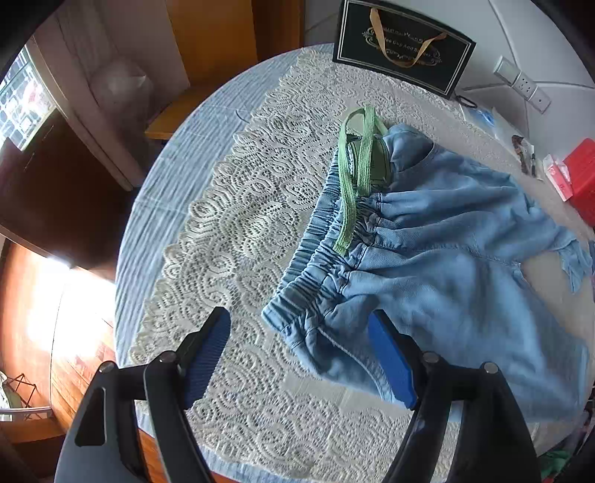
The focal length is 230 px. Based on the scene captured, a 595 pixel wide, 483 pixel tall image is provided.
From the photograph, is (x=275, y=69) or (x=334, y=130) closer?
(x=334, y=130)

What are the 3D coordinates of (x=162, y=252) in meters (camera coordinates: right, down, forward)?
(-0.156, 0.000, 0.232)

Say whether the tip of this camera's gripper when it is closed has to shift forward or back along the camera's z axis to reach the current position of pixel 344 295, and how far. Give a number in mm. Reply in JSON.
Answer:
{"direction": "forward", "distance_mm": 66}

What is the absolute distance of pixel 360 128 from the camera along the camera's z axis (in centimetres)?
29.7

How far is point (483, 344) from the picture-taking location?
0.172m

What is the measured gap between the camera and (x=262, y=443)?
0.553ft

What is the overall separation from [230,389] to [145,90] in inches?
43.85

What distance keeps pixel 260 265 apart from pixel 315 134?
0.646 ft

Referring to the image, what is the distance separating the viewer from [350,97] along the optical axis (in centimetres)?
32.4

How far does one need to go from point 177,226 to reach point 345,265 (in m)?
0.194

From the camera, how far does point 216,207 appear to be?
24.9 centimetres

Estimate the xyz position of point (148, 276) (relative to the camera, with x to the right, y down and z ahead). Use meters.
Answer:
(-0.171, 0.029, 0.223)

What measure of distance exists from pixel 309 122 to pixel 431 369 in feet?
1.079

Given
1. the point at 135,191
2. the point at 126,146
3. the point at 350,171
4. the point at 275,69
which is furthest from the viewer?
the point at 135,191

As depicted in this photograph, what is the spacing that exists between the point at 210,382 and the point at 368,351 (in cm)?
15.4

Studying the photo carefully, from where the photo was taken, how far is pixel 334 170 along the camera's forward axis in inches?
10.22

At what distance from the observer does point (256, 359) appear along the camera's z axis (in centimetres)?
19.9

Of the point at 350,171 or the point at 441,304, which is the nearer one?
the point at 441,304

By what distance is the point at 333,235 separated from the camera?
8.31 inches

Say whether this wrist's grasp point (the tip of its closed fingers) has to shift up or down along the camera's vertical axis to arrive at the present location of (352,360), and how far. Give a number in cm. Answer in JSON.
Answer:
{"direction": "down", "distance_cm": 5.7}

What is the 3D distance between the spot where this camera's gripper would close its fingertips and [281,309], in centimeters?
6.3

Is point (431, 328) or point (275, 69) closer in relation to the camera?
point (431, 328)

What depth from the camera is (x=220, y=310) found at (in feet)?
0.353

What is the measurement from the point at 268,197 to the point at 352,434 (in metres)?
0.276

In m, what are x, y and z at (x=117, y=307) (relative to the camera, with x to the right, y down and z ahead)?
(-0.219, 0.068, 0.209)

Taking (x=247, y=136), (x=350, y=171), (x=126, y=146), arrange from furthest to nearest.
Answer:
(x=126, y=146) > (x=247, y=136) > (x=350, y=171)

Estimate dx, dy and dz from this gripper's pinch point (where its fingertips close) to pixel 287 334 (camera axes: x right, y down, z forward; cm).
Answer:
(-0.9, 3.6, 5.6)
